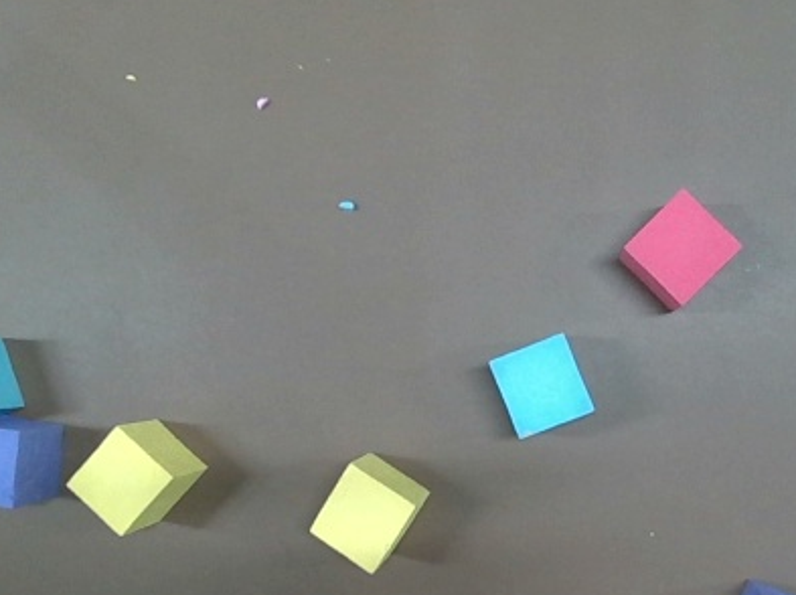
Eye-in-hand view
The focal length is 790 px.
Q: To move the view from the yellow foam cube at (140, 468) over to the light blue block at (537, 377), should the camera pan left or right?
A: right
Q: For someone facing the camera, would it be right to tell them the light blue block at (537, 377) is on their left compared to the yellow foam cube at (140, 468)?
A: yes
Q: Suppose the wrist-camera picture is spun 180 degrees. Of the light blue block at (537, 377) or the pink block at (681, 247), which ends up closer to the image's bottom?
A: the pink block
